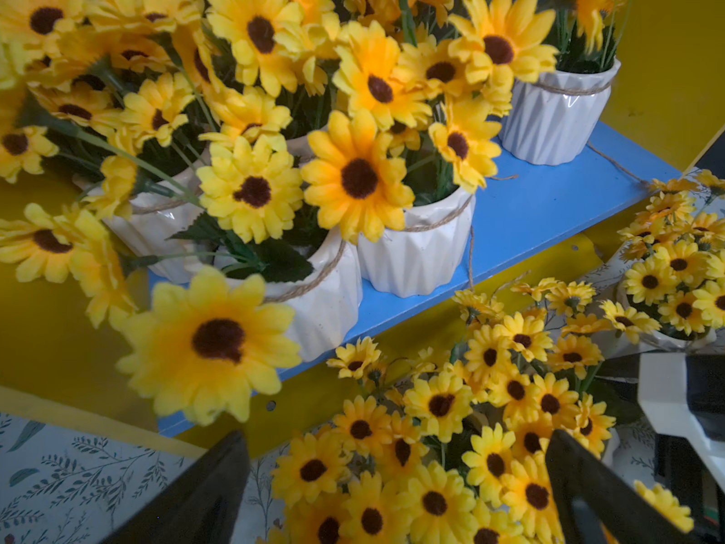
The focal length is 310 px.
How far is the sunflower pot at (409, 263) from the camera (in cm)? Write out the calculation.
Real size ≈ 8.0 cm
Edge pixels: (367, 279), (471, 223)
Size in the image = √((471 - 367)² + (279 - 223)²) = 118 px
Depth = focal length · real size / size in the image = 310 · 8.0 / 118 = 21.0 cm
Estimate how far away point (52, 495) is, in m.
0.28
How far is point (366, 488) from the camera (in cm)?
15.4
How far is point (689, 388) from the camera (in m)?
0.15
